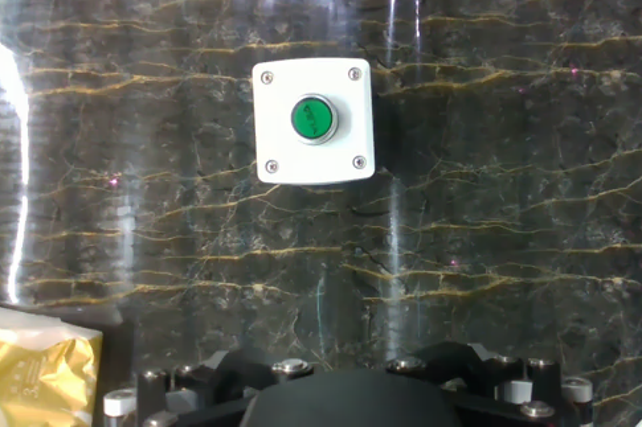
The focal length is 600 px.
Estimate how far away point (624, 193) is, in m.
0.42
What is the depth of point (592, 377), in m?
0.42
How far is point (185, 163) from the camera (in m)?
0.42
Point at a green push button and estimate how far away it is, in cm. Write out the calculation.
Location: (313, 114)
Opposite edges: (313, 97), (313, 143)
Span in the image = 143 - 97 = 46 px
Real span: about 2.6 cm
Depth = focal length * real span / span in the image = 600 * 2.6 / 46 = 33.9 cm
